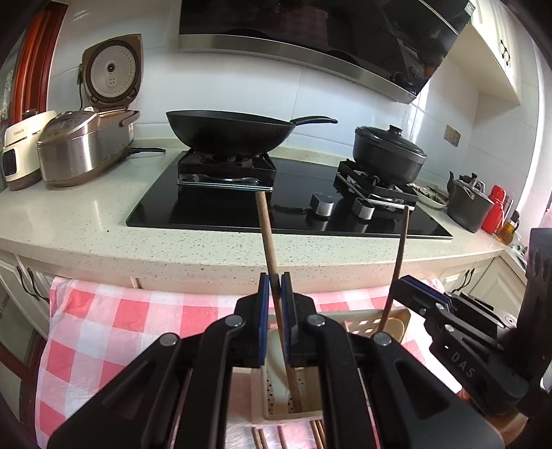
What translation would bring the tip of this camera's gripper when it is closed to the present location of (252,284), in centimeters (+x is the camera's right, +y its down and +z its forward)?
(-3.4, 5.2, 18.7)

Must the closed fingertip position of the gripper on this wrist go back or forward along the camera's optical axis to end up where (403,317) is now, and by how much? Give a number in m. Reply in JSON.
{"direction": "forward", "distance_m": 0.042}

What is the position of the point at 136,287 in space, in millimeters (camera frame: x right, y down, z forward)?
(-238, 103, 301)

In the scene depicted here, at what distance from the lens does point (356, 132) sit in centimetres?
52.2

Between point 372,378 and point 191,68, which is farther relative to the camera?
point 191,68

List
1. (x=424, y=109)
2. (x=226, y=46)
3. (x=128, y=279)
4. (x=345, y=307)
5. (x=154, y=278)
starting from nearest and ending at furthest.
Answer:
(x=154, y=278) → (x=128, y=279) → (x=345, y=307) → (x=226, y=46) → (x=424, y=109)

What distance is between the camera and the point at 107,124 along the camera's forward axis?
378 mm

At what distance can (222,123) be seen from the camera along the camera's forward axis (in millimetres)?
344

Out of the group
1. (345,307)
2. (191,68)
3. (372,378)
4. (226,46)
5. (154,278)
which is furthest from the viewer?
(191,68)

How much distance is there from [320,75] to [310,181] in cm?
46.2

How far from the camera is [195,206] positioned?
365 millimetres

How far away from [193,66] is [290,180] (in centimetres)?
55.4

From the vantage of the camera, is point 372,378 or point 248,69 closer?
point 372,378

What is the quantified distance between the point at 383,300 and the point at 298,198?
28.9cm

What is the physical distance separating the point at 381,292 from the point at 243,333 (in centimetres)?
40.9

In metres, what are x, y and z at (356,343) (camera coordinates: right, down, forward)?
(0.031, 0.044, 0.068)

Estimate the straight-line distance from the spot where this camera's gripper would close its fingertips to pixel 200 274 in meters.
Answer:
0.173

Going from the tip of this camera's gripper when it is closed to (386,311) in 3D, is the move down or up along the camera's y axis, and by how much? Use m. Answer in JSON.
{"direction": "down", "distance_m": 0.042}

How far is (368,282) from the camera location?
1.250ft

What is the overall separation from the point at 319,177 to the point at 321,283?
1.249 ft

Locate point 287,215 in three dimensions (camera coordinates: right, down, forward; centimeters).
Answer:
(2.3, -2.3, 39.7)

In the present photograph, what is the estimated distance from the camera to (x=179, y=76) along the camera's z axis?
56.6cm

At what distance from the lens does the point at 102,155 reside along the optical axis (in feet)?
1.316

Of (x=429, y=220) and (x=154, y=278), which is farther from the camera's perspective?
(x=429, y=220)

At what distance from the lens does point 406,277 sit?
0.527 feet

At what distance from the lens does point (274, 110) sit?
0.712m

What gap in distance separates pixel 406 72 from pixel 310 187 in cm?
62.9
